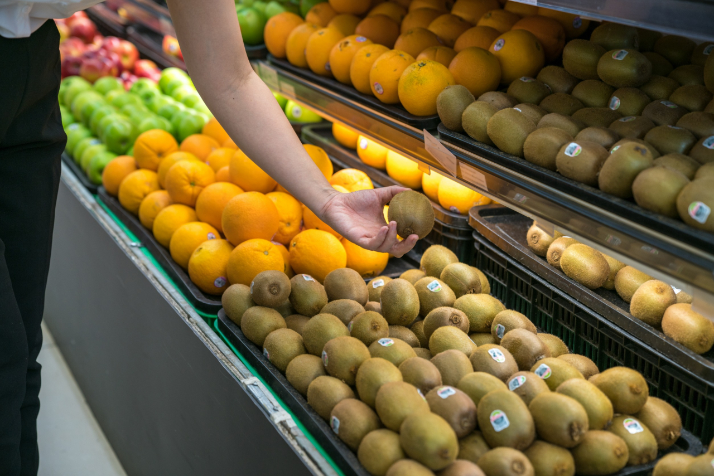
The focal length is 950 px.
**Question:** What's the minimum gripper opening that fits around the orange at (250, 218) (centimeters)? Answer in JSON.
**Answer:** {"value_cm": 8.5}

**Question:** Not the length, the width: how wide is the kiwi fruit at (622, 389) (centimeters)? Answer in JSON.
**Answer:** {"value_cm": 4.8}

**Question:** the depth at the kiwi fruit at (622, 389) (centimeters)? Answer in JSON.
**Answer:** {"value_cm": 104.3}

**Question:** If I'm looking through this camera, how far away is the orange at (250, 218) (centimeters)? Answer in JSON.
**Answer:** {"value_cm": 139.0}

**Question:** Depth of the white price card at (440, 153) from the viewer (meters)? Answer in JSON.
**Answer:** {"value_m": 1.232}

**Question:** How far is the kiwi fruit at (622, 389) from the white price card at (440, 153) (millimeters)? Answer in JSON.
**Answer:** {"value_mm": 380}

